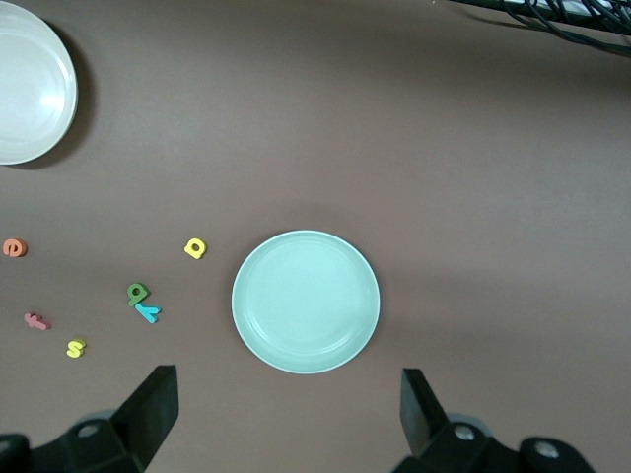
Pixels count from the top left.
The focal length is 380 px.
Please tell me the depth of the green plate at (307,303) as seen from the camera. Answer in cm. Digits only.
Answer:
53.5
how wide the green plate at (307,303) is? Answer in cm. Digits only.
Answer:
20.1
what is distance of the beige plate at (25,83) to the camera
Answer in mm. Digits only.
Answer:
499
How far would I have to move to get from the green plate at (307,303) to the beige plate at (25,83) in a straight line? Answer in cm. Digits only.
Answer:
47.6
